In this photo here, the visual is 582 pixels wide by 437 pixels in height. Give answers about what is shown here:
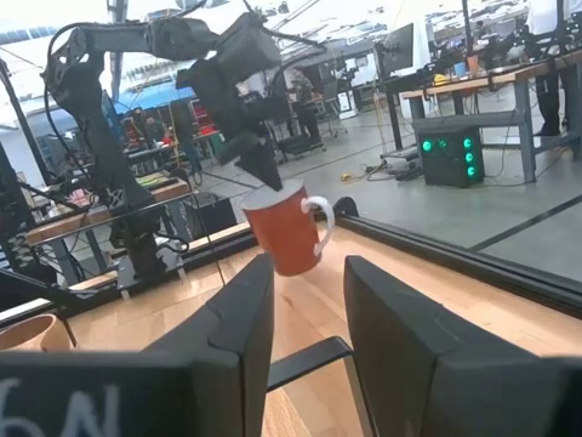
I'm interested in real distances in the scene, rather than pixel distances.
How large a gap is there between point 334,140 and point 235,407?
16.071ft

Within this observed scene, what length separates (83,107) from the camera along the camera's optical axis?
0.649m

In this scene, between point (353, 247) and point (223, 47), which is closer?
point (223, 47)

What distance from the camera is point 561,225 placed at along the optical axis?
2334 mm

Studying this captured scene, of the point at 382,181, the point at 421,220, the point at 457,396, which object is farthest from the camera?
the point at 382,181

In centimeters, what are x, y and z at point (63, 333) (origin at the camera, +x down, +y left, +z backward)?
(16.3, 32.4, -54.0)

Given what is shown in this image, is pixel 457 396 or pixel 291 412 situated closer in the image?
pixel 457 396

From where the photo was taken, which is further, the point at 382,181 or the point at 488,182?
the point at 382,181

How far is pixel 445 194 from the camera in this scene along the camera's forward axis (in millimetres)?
3254

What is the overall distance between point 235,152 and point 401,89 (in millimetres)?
3477

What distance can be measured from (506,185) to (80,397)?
3538mm

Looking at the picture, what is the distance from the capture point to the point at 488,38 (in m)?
3.185

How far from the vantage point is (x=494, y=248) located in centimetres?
227.8

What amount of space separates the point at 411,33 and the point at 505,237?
209.4cm

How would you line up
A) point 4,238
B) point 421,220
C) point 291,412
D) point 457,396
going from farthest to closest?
point 421,220
point 4,238
point 291,412
point 457,396

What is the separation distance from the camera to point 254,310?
7.6 centimetres

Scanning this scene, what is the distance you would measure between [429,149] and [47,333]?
132.67 inches

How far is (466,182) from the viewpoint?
10.751ft

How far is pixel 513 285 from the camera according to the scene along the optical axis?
0.441 metres

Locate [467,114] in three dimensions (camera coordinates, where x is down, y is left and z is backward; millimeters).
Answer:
(-832, -1410, -3225)

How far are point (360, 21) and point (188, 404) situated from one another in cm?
507.6

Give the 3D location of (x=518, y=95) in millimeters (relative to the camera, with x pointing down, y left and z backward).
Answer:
(-892, -1643, -2926)

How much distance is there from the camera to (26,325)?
542mm
